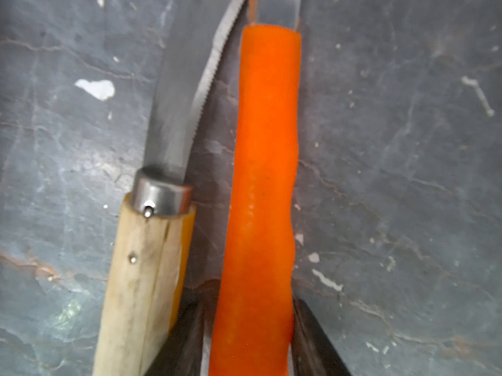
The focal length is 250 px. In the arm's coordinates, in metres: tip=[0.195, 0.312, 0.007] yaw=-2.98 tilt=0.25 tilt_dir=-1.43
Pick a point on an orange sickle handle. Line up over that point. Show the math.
Orange sickle handle: at (255, 315)
Spot straight below the gripper: (249, 315)
Gap right in the image ≈ 0.001 m
Gap up in the image ≈ 0.014 m
Image right, in the arm's axes = (cos(yaw), sin(yaw)) = (cos(-2.98), sin(-2.98)) = (-0.987, -0.161)
Image up, in the arm's axes = (-sin(yaw), cos(yaw)) = (0.161, -0.987)
Move = gap right × image right + gap up × image up = 0.001 × (-0.987, -0.161) + 0.014 × (0.161, -0.987) = (0.001, -0.014) m
New position = tip + move = (0.195, 0.312) + (0.001, -0.014) = (0.196, 0.298) m
Distance to move = √(0.001² + (-0.014)²) = 0.014 m
Lined up already (within 0.02 m)? 0.014 < 0.02, so yes
